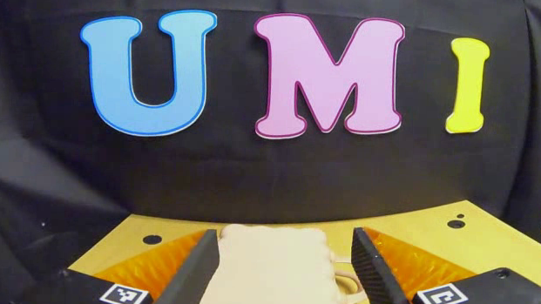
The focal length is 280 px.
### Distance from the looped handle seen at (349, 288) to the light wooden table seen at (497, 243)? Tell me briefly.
Estimated: 46.4 centimeters.

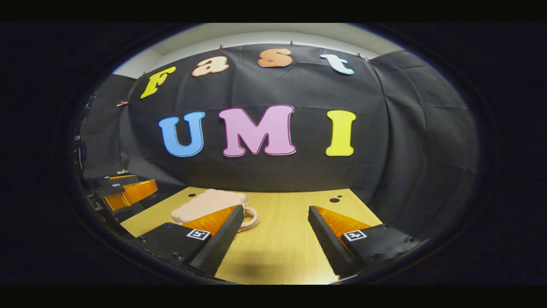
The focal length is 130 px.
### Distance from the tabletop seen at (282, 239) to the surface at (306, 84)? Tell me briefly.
Estimated: 75.8 centimeters.

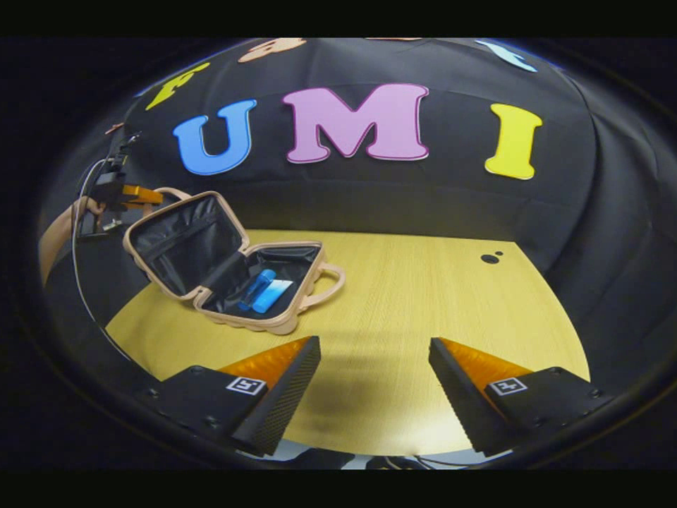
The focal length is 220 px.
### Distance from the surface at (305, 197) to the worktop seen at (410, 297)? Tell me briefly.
Estimated: 45.4 centimeters.

